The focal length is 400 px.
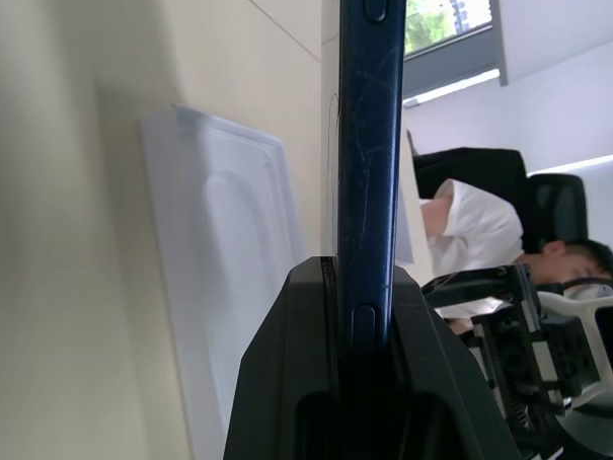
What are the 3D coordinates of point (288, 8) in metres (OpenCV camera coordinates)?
(-0.014, -0.166, 0.300)

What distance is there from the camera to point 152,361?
0.144 metres

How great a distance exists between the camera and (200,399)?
160 millimetres

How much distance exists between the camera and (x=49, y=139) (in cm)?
12.3

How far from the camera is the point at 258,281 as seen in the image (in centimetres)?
20.4

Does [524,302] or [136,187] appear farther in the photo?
[524,302]

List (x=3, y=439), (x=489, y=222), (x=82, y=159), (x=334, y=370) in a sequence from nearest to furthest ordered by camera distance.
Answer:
(x=334, y=370)
(x=3, y=439)
(x=82, y=159)
(x=489, y=222)

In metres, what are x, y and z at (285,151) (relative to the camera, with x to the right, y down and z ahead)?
(-0.013, -0.048, 0.248)

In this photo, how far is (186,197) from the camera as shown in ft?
0.555

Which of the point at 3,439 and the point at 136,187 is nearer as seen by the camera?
the point at 3,439

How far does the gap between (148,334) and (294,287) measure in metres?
0.091

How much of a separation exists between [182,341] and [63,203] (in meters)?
0.068

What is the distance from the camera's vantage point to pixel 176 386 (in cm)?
15.2

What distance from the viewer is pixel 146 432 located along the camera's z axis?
0.137 metres

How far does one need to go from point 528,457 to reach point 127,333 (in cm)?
18.9

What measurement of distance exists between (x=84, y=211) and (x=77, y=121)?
3.1cm

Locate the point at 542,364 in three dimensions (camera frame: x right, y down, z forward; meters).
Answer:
(0.116, 0.066, 0.194)

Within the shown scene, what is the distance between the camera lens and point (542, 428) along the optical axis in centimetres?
19.3

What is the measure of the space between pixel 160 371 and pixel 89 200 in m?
0.066

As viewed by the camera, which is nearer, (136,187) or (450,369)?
(450,369)

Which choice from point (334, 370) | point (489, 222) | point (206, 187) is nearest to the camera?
point (334, 370)

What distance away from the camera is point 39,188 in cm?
11.8
